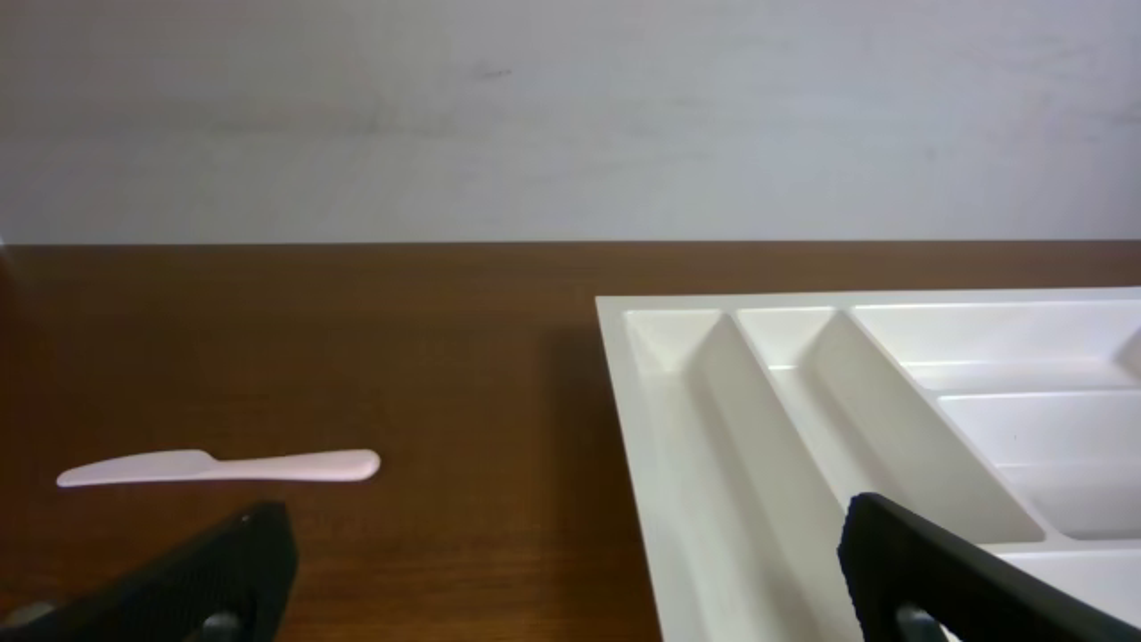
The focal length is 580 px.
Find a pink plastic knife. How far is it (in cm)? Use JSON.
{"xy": [213, 468], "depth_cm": 33.1}
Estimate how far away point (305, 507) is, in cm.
31.1
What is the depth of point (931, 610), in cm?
7.3
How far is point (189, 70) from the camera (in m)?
0.513
